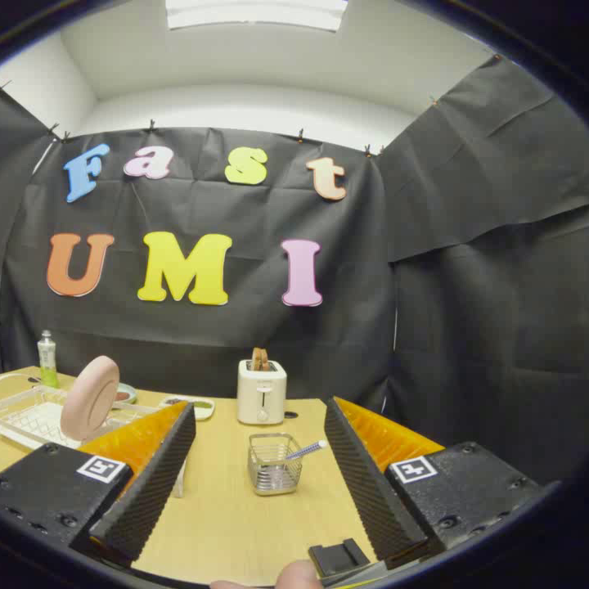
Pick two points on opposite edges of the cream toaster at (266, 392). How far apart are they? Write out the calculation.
Physical size ≈ 11.8 cm
Opposite edges: (237, 391), (286, 393)
Size in the image = √((286 − 237)² + (393 − 391)²) = 49 px
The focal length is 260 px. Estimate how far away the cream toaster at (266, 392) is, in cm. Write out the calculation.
Depth = focal length × physical size ÷ size in the image = 260 × 11.8 ÷ 49 = 62.6 cm
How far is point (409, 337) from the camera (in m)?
0.88
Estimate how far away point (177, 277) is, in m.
0.90
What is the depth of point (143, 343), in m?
0.85
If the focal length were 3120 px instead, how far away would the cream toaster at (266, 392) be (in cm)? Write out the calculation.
Depth = focal length × physical size ÷ size in the image = 3120 × 11.8 ÷ 49 = 751.3 cm
